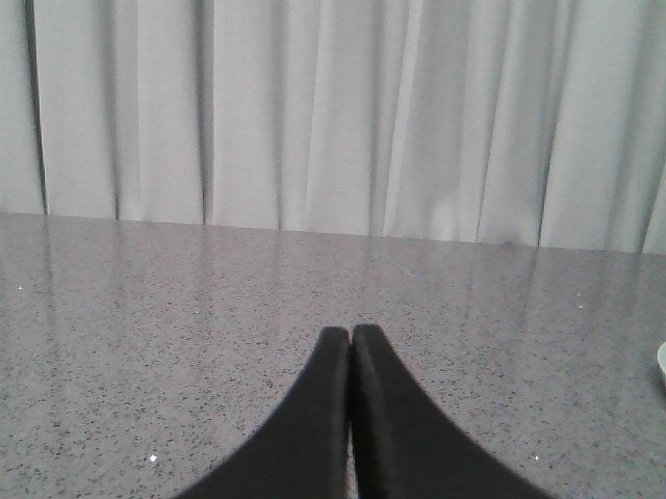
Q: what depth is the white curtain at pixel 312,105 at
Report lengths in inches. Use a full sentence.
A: The distance from the camera to the white curtain at pixel 312,105 is 28.3 in.
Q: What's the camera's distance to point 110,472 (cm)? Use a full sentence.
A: In this image, the depth of point 110,472 is roughly 27.6 cm.
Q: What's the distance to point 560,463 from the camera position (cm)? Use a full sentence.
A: Seen from the camera, point 560,463 lies at a depth of 30.2 cm.
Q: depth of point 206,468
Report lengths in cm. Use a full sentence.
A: The estimated depth of point 206,468 from the camera is 28.3 cm.
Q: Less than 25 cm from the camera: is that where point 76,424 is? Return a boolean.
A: false
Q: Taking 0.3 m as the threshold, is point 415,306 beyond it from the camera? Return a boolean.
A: true
